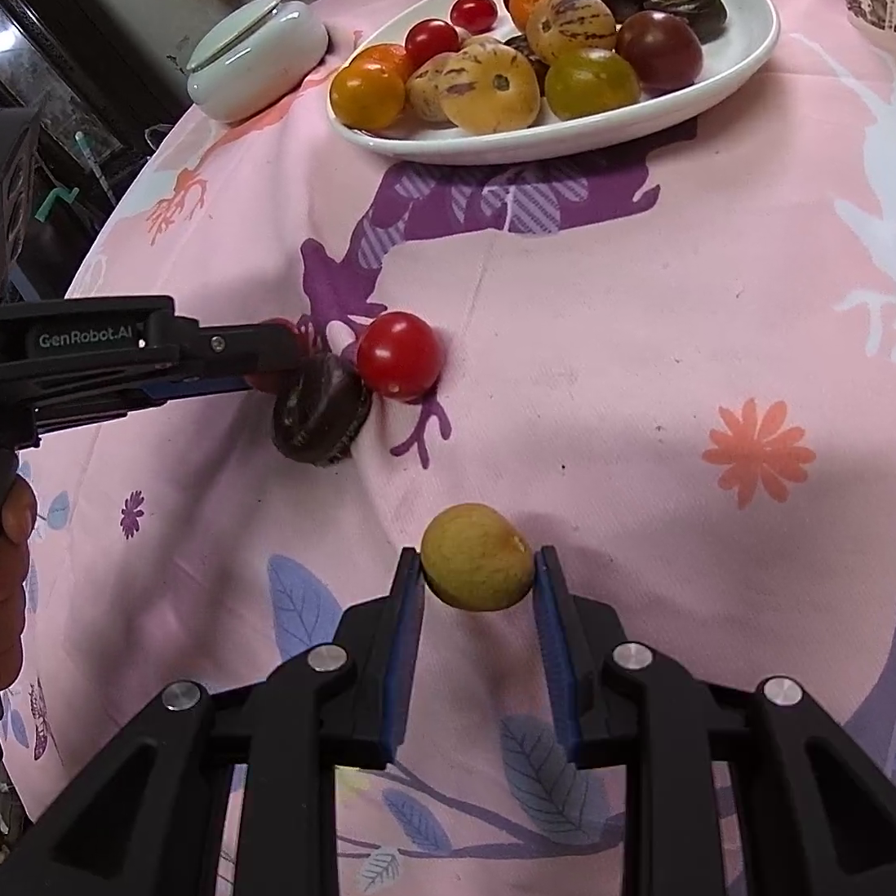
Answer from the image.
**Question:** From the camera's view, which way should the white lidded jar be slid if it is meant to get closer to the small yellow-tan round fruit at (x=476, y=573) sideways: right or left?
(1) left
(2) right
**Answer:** (2)

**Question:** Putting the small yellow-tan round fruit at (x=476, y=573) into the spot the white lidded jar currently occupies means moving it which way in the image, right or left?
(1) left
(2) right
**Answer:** (1)

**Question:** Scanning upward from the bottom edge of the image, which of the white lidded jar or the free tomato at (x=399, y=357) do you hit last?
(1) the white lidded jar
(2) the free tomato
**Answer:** (1)

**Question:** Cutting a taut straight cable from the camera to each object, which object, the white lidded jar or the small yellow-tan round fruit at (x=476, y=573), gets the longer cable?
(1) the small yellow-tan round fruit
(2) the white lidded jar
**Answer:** (2)

